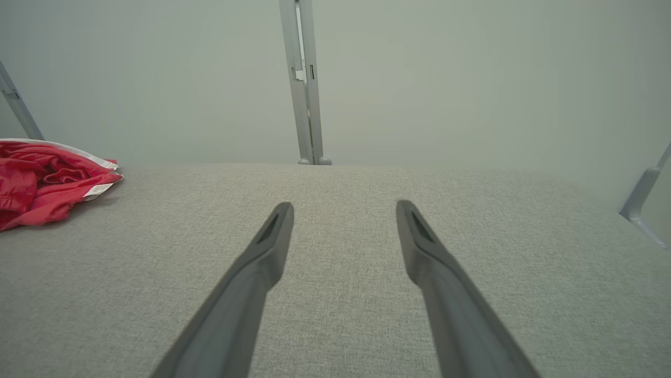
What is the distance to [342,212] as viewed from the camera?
1.061ft

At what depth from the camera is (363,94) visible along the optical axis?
692mm

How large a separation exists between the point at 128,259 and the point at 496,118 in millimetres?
801

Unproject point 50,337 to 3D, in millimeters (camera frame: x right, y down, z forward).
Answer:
(-238, 124, 201)

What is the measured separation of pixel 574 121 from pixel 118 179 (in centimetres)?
101.0

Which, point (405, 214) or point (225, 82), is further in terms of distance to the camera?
point (225, 82)

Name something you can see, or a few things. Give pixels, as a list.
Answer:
- garment (42, 180)

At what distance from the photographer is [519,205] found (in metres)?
0.330

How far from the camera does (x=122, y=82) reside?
2.492 feet

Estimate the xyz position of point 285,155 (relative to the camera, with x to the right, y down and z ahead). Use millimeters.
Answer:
(-155, -105, 809)

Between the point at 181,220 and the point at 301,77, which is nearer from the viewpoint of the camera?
the point at 181,220

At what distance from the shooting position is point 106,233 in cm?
30.9

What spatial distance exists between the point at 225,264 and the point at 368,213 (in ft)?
0.554

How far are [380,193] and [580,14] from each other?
635mm

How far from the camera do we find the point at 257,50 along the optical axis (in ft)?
2.182

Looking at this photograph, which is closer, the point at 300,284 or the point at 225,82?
the point at 300,284

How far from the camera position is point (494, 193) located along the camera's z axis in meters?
0.355

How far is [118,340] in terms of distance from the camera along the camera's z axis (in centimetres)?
19.8
